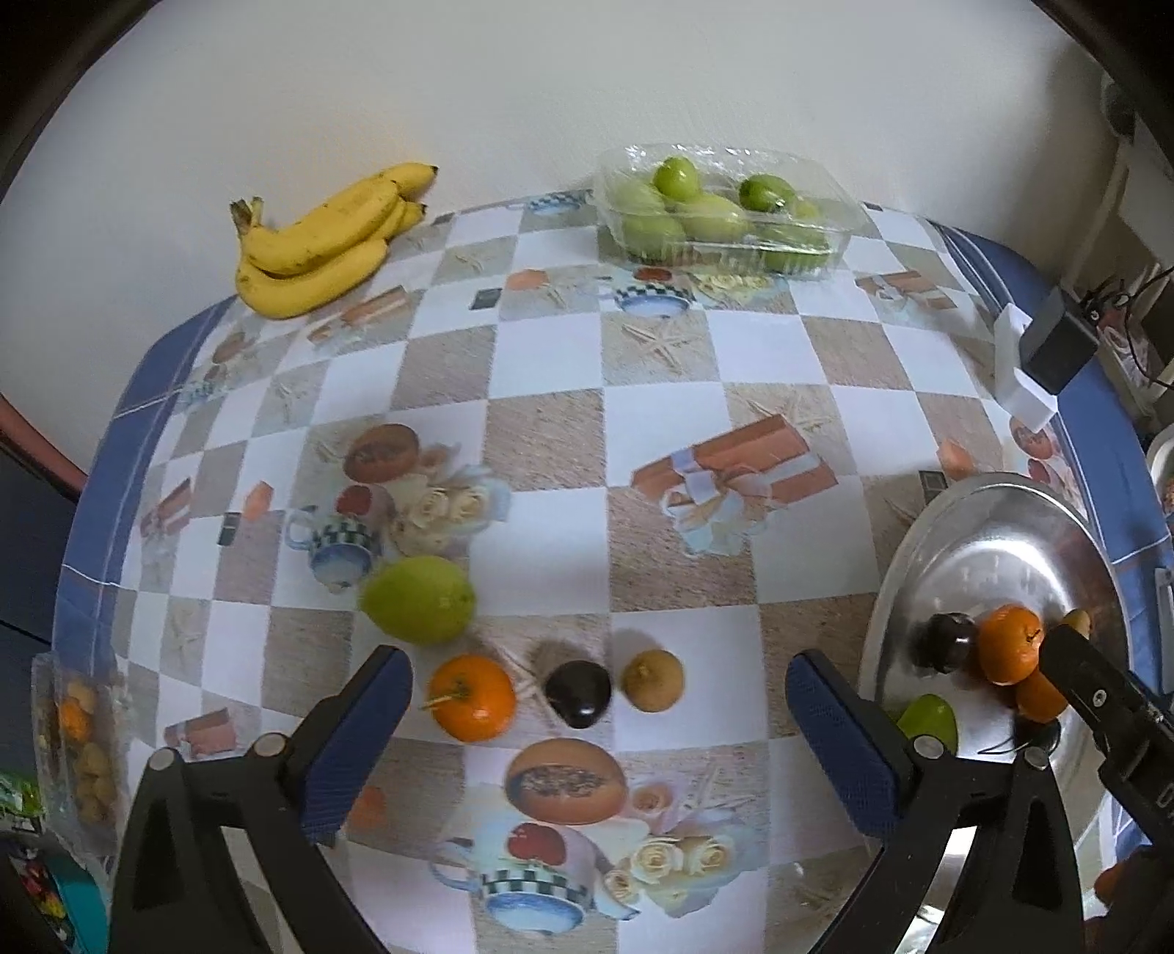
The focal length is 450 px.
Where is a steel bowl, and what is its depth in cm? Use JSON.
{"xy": [980, 525], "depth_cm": 17.3}
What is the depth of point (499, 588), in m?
0.20
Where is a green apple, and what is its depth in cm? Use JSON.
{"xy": [706, 216], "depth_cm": 23.0}
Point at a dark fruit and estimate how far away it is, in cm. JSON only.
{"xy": [577, 690], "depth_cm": 16.2}
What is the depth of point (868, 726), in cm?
7.0
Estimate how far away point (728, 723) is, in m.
0.17
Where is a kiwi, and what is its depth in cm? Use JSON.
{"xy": [654, 677], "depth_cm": 16.1}
